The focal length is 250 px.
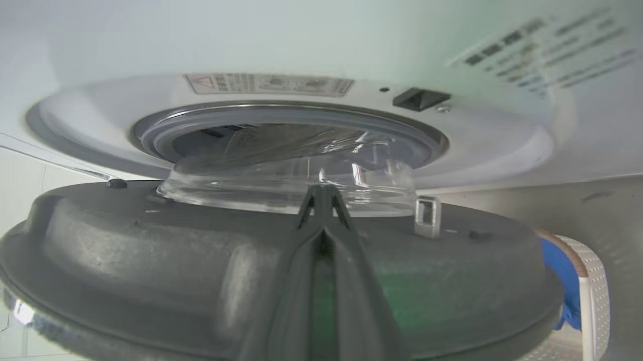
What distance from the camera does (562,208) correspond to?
1.436ft

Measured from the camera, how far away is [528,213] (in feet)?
1.59

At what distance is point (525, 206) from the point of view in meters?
0.49

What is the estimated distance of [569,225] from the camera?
428 millimetres

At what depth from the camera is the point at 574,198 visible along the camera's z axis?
0.42 metres

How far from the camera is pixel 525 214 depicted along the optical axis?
48.8 centimetres
